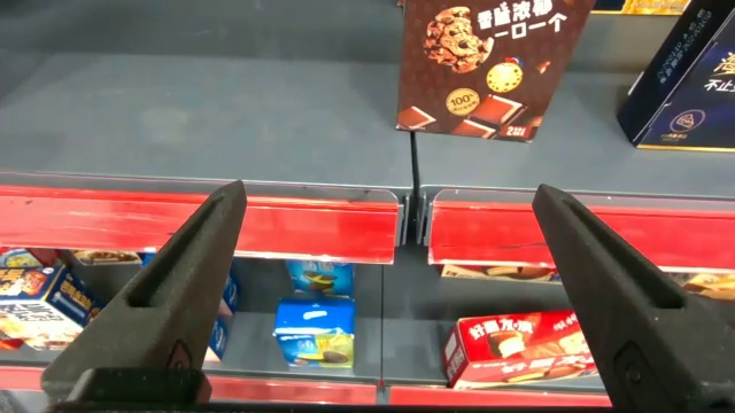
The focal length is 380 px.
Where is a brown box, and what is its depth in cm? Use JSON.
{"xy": [488, 47], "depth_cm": 19.8}
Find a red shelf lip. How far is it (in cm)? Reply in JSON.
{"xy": [333, 230], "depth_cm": 22.4}
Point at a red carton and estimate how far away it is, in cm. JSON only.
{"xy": [513, 349], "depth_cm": 45.3}
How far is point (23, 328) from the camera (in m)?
0.50
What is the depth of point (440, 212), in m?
0.21
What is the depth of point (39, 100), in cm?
27.5
